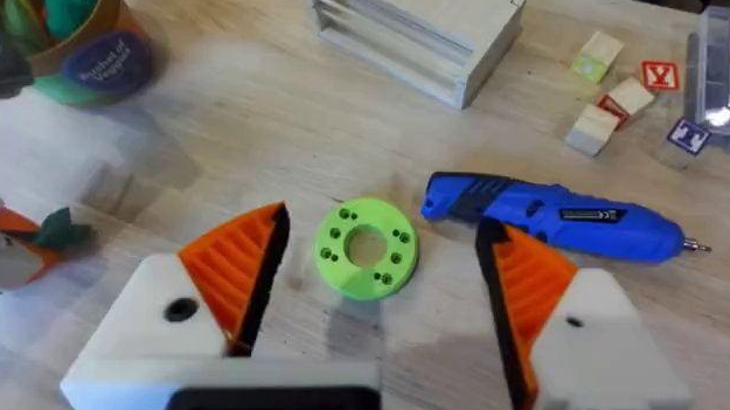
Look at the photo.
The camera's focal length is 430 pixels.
How far do you reckon the screwdriver seen at column 555, row 214 is from the point at column 57, row 336? (Unit: cm) Roughly is fine. Answer: 44 cm
How far do you reckon the point at column 583, row 146 is from the small wooden block seen at column 658, row 75? (Unit: cm) Roughly is fine. Answer: 9 cm
How far do you reckon the bucket seen at column 84, row 55 is from the point at column 564, row 39? (Unit: cm) Roughly is fine. Answer: 46 cm
How far do you reckon the point at column 721, row 320 is from the point at column 251, row 111? (Unit: cm) Roughly is fine. Answer: 46 cm
How far do you reckon the point at column 657, row 243 is from the point at column 597, row 44? (Unit: cm) Roughly is fine. Answer: 20 cm
camera to the screwdriver seen at column 555, row 214 distance pls
(Unit: cm) Roughly is fine. Answer: 33 cm
Estimate the camera's range to the bucket seen at column 84, row 55. (Unit: cm) Roughly is fine. Answer: 39 cm
The point at column 597, row 44 — depth? (Unit: cm) Roughly is fine. Answer: 40 cm
